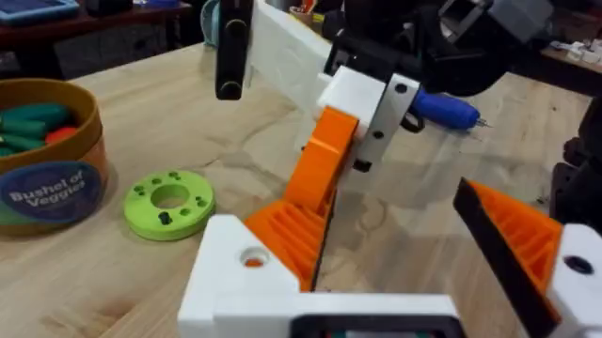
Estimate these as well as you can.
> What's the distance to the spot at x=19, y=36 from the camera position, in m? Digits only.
0.840
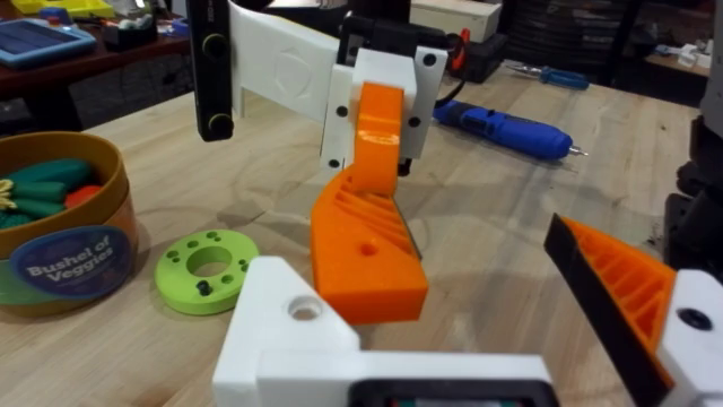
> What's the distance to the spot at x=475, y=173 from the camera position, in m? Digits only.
0.538
